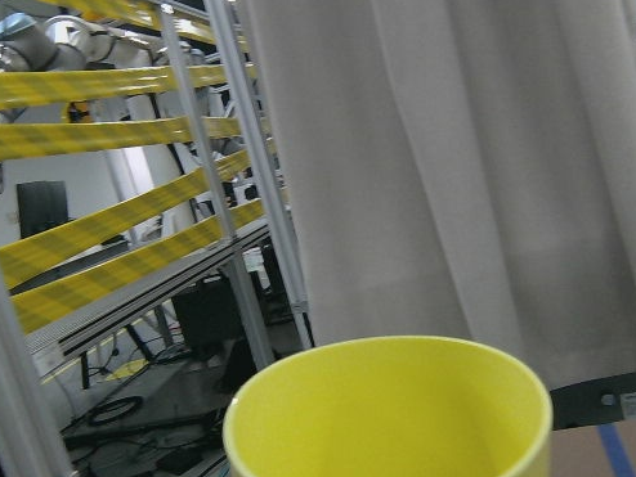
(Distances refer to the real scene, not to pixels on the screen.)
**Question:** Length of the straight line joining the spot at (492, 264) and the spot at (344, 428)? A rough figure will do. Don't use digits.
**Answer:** Seventy-four centimetres.

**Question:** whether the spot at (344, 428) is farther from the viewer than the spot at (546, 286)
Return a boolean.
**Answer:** False

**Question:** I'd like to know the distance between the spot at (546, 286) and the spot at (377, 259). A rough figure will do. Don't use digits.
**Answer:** Twenty-eight centimetres.

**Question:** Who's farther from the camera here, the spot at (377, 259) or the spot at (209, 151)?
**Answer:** The spot at (209, 151).

